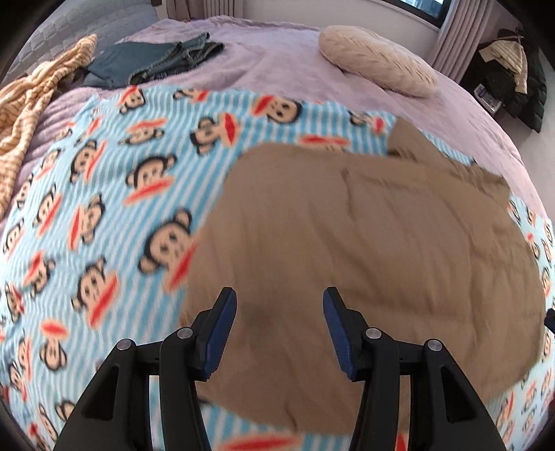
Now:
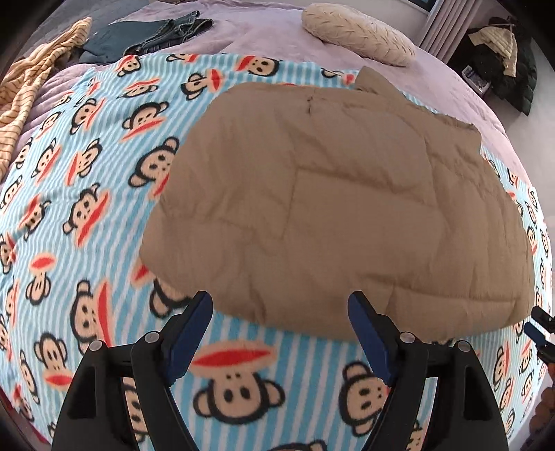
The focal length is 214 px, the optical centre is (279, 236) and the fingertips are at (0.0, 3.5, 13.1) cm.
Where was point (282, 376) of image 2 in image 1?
out of view
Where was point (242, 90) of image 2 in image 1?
[265, 156]
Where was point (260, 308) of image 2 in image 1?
[290, 418]
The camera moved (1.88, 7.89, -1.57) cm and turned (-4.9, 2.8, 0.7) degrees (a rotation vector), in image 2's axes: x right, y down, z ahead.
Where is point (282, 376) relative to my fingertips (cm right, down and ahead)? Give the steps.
In image 1: out of view, so can't triangulate
Depth by eye ≈ 15.3 cm
Right of the camera ≈ 0.3 cm
Down from the camera ≈ 11.8 cm
From the fingertips = (right, down, depth) − fingertips = (0.3, 11.8, 15.3) − (0.0, 3.5, 13.1) = (0.3, 8.3, 2.2) cm
Would the fingertips close on that exact spot? no
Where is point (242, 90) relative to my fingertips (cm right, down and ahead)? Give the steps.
In image 1: (265, 156)
Lens distortion: too large to triangulate
Depth by eye ≈ 19.8 cm
Right of the camera ≈ -4.1 cm
Down from the camera ≈ -16.5 cm
From the fingertips = (right, down, depth) − fingertips = (-4.1, -16.5, 19.8) − (0.0, 3.5, 13.1) = (-4.1, -20.0, 6.7) cm
Would the fingertips close on that exact spot? no
